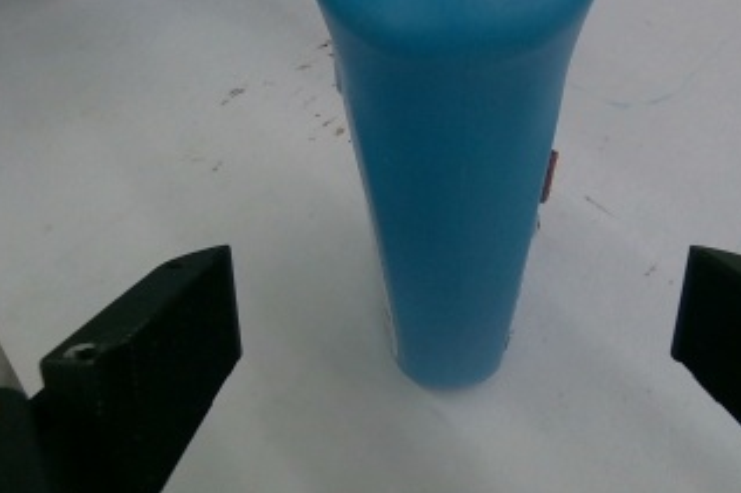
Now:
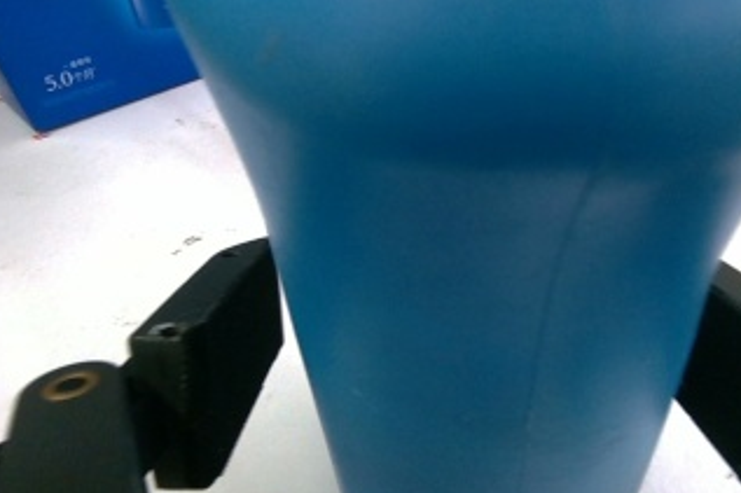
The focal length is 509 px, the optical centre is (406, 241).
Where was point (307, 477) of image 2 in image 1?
[343, 269]
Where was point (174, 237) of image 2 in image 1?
[220, 89]
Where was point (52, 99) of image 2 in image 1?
out of view
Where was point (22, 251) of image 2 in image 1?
[94, 99]
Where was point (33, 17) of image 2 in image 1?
out of view
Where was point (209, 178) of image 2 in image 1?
[244, 35]
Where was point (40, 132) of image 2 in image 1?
out of view
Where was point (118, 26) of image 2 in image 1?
out of view
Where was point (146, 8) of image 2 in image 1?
out of view
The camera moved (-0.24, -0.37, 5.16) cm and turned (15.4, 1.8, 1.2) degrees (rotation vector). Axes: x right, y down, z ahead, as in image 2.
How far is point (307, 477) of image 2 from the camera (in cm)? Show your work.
Same point in image 1: (343, 269)
Lens distortion: small
With the camera's turn undone = (343, 269) rotated by (-15.4, -1.8, -1.2) degrees = (325, 414)
Shift in y = 414 − 477 = -63 px
Pixels from centre = 414 − 241 = 173 px
Depth = (focal length × move down − pixels from centre × move ahead) ÷ shift = (509 × (-0.37) − 173 × 5.16) ÷ (-63) = (-188.33 − 892.68) ÷ (-63) = -1081.01 ÷ (-63) = 17.2 cm
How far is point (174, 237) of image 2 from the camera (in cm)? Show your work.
Same point in image 1: (220, 89)
Lens distortion: small
With the camera's turn undone = (220, 89) rotated by (-15.4, -1.8, -1.2) degrees = (208, 233)
Shift in x = 208 − 174 = 34 px
Pixels from centre = 208 − 406 = -198 px
Depth = (focal length × move right − pixels from centre × move ahead) ÷ shift = (509 × (-0.24) − (-198) × 5.16) ÷ 34 = (-122.16 − (-1021.68)) ÷ 34 = 899.52 ÷ 34 = 26.5 cm
